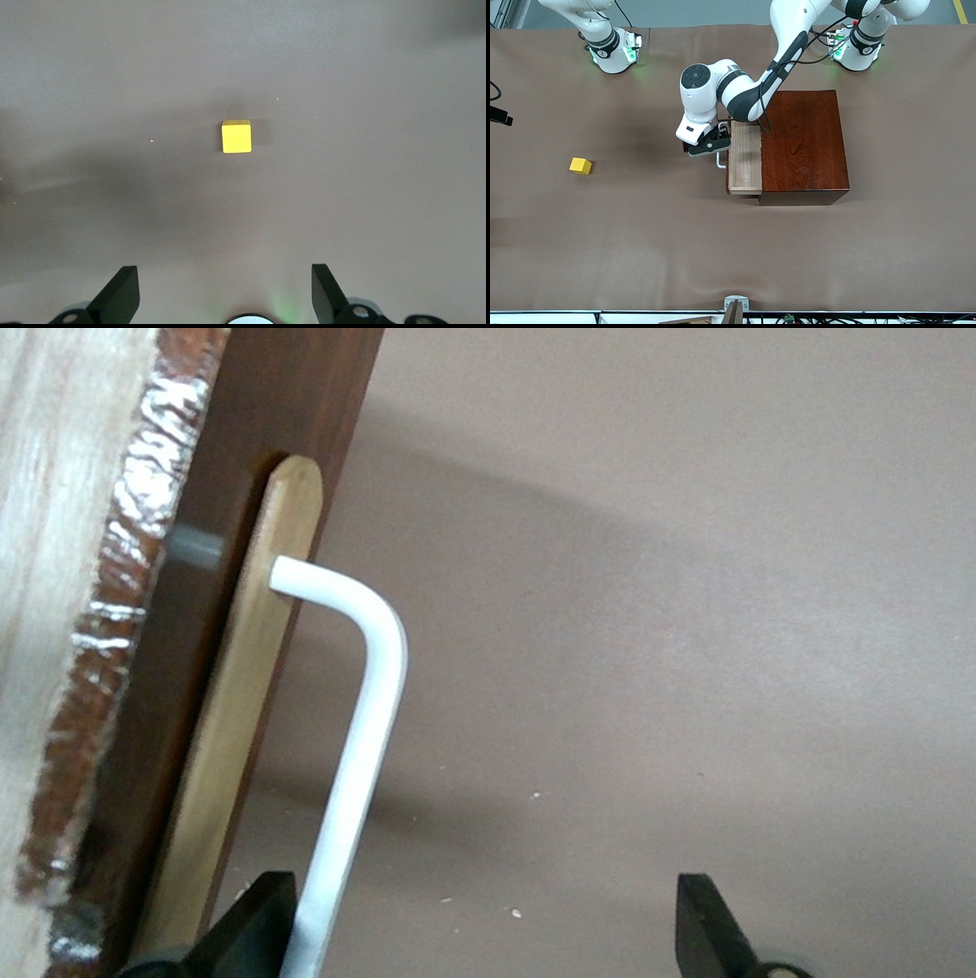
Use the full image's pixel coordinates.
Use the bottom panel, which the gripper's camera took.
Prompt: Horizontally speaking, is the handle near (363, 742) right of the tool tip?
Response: No

